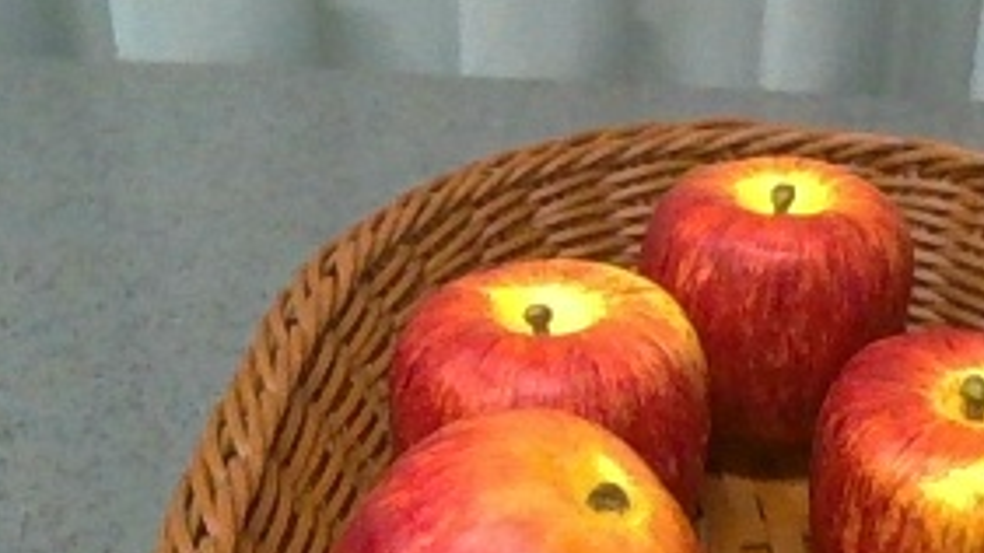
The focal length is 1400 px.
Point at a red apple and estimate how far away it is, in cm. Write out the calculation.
Pixel: (590, 337)
Edges: (400, 336), (705, 398)
Apparent size = √((705 - 400)² + (398 - 336)²) = 311 px
Real size ≈ 6.8 cm
Distance from the camera = focal length × real size / apparent size = 1400 × 6.8 / 311 = 30.6 cm
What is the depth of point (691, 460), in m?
0.309
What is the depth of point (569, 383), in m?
0.286
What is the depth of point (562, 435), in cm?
24.9
